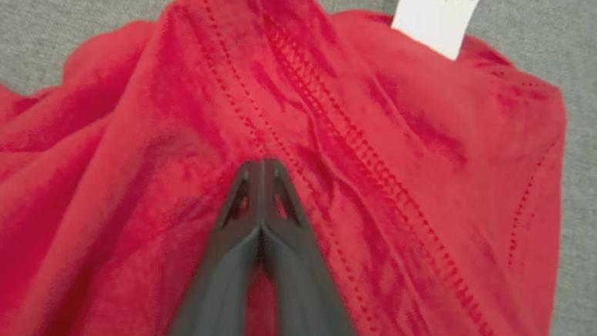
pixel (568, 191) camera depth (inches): 6
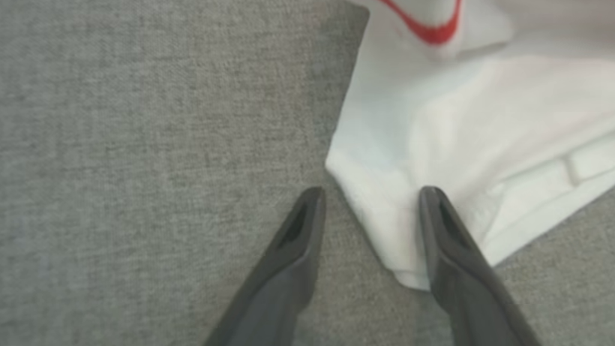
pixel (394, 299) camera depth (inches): 3
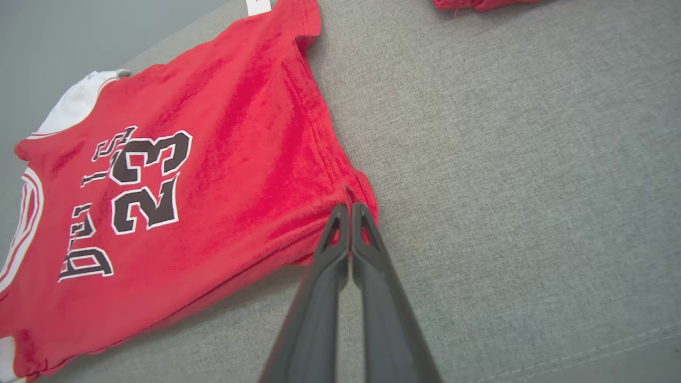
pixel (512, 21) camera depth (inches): 7
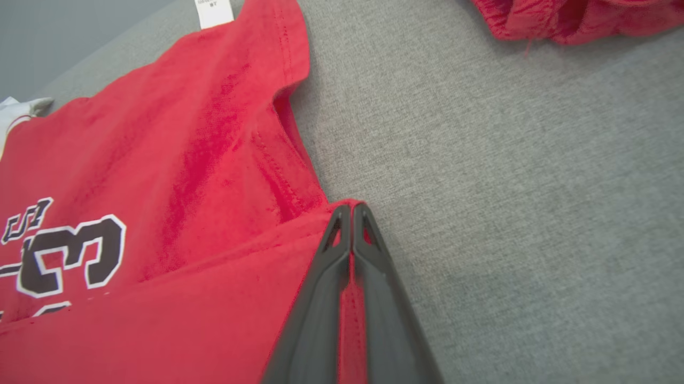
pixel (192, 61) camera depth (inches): 7
